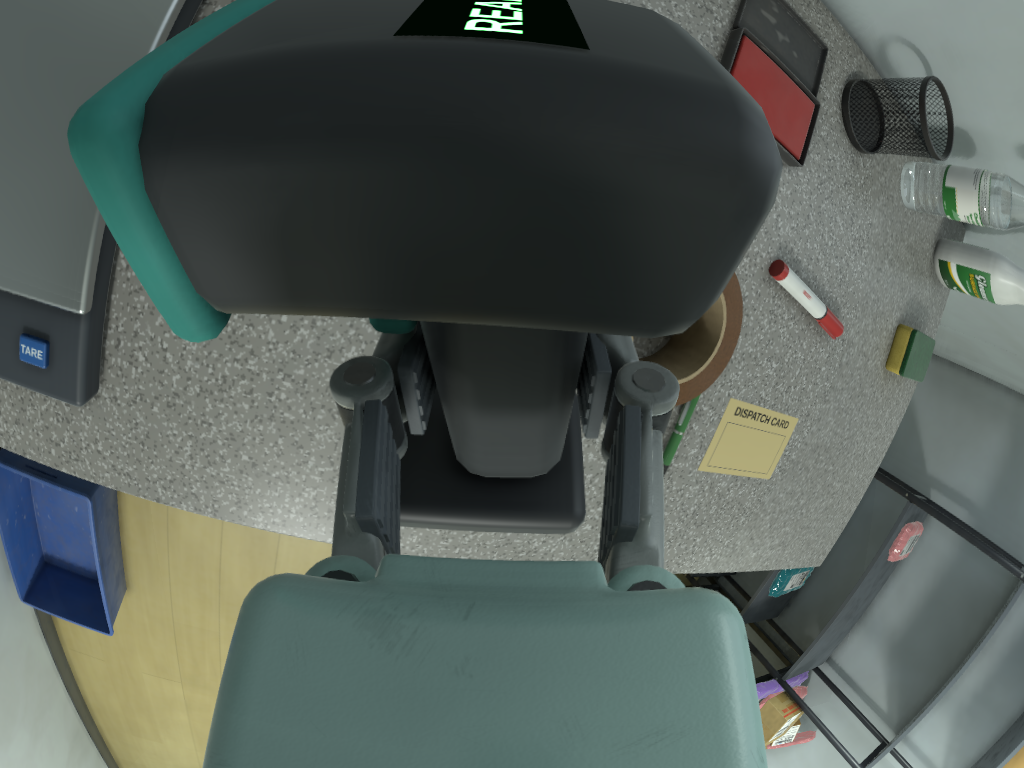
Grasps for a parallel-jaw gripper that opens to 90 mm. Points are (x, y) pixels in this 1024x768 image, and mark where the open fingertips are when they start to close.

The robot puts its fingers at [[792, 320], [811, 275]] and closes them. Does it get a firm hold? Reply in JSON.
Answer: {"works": true}

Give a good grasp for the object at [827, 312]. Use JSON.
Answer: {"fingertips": [[798, 318], [813, 285]]}

